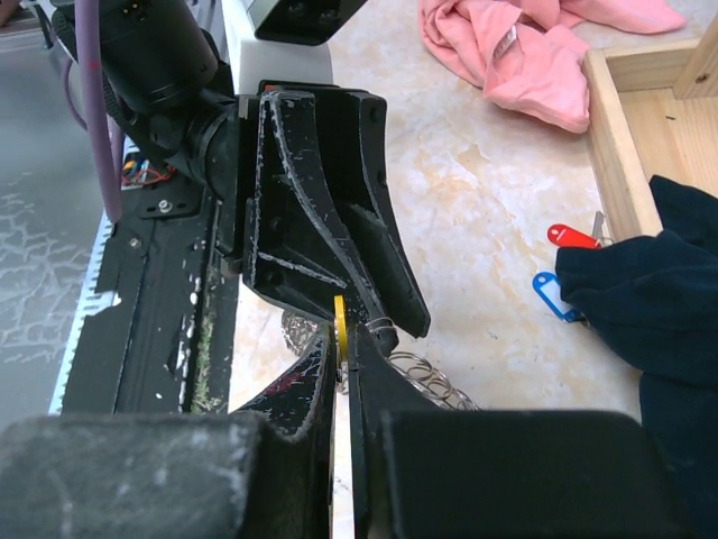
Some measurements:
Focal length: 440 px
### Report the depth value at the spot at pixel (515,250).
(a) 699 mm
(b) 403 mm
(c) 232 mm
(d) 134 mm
b

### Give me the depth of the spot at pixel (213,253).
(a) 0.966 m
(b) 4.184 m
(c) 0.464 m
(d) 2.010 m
c

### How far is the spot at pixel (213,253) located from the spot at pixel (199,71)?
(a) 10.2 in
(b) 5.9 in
a

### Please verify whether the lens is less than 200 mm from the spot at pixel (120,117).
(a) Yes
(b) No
b

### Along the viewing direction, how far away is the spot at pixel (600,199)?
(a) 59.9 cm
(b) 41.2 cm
b

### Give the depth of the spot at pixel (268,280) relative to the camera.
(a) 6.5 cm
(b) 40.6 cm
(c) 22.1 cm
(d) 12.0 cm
c

